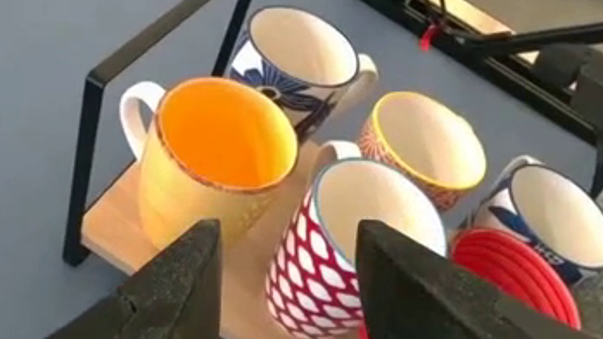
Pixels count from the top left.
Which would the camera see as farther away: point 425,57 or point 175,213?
point 425,57
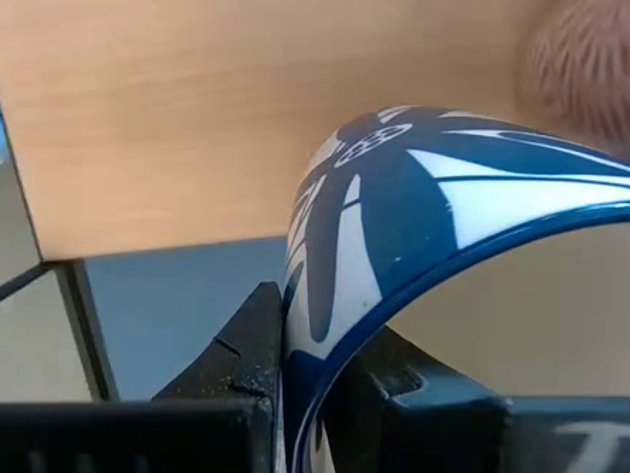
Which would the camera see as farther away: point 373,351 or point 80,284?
point 80,284
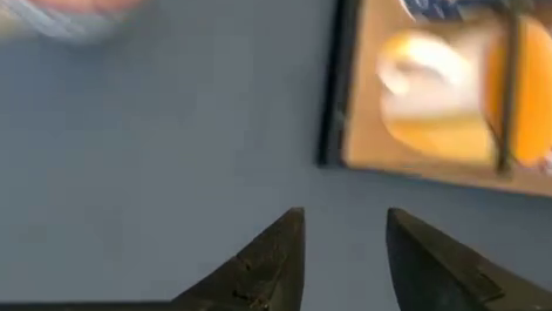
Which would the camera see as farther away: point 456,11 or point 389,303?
point 389,303
